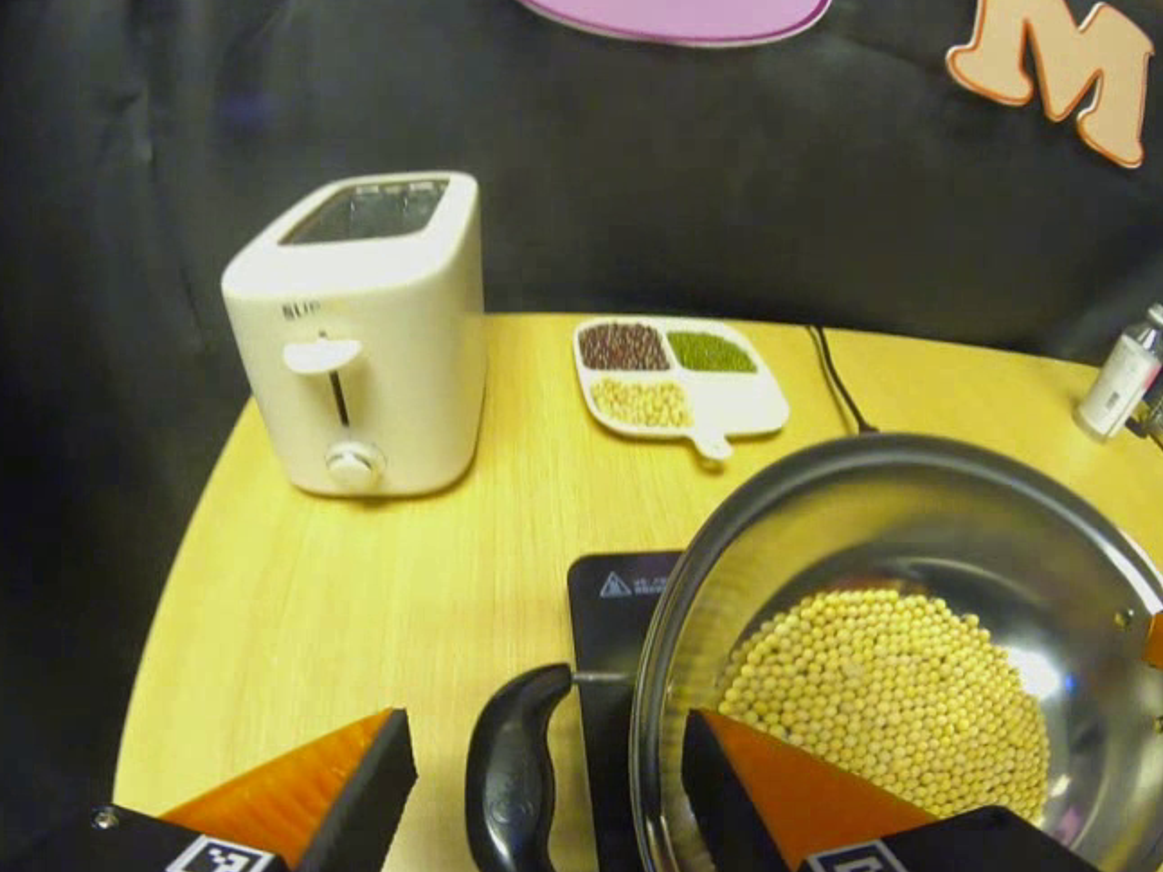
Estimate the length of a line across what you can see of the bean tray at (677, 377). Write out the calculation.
Physical span ~ 16.9 cm
Edge pixels: (575, 353), (789, 413)
Span in pixels = sqrt((789 - 575)**2 + (413 - 353)**2) = 222 px
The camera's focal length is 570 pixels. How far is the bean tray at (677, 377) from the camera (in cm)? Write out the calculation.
Distance = focal length * physical span / span in pixels = 570 * 16.9 / 222 = 43.4 cm
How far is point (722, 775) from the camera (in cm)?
10.7
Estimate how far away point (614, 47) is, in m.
0.311
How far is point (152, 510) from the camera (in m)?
0.491
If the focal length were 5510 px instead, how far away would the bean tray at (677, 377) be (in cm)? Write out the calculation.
Distance = focal length * physical span / span in pixels = 5510 * 16.9 / 222 = 419.5 cm
